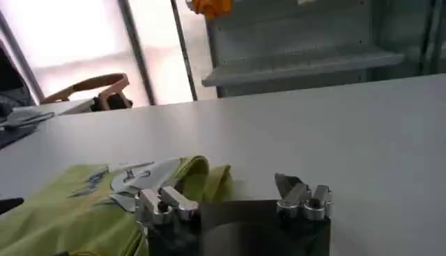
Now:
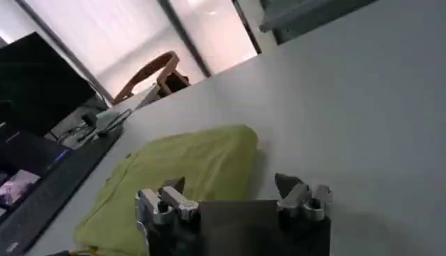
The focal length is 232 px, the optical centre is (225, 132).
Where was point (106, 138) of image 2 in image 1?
[13, 132]
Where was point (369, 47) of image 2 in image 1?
[239, 120]
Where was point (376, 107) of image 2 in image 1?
[215, 157]
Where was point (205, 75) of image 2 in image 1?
[150, 103]
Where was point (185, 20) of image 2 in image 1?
[147, 52]
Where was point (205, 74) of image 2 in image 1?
[150, 102]
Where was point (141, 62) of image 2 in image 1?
[89, 74]
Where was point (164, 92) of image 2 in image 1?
[100, 107]
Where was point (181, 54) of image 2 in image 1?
[133, 80]
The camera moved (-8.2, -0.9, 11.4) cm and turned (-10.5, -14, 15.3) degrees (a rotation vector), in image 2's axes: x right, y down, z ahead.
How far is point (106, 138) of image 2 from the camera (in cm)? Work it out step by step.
Match in image 1: (13, 132)
Lens distortion: small
With the camera's turn undone = (13, 132) rotated by (10.5, 14, -15.3) degrees = (100, 133)
Parallax in x = 100 - 106 = -6 px, too small to triangulate
Estimated depth ≈ 66.6 cm
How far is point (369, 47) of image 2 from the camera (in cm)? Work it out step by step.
Match in image 1: (239, 120)
Lens distortion: small
With the camera's turn undone = (239, 120) rotated by (10.5, 14, -15.3) degrees = (289, 64)
Parallax in x = 289 - 369 = -80 px
Pixels from centre = 289 - 225 = 64 px
Depth = (focal length · move right - pixels from centre · move ahead) / parallax = (232 · (-8.2) - 64 · 11.4) / (-80) = (-1902.4 - 729.6) / (-80) = -2632 / (-80) = 32.9 cm
